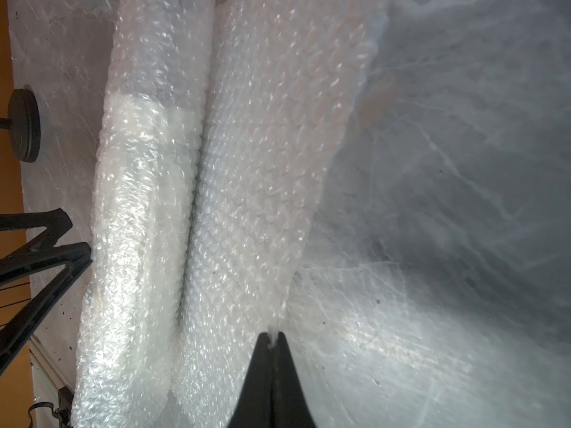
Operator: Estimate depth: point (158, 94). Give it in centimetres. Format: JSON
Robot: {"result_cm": 13.9}
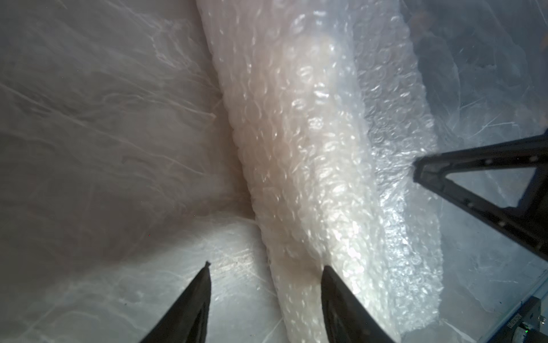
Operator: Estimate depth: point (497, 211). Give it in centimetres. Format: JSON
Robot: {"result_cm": 11.5}
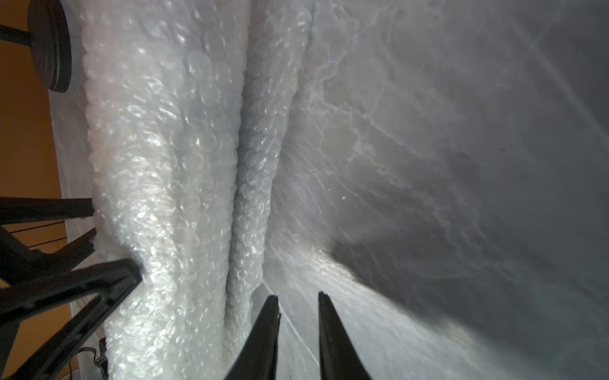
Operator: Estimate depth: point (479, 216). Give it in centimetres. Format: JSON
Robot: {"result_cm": 7.8}
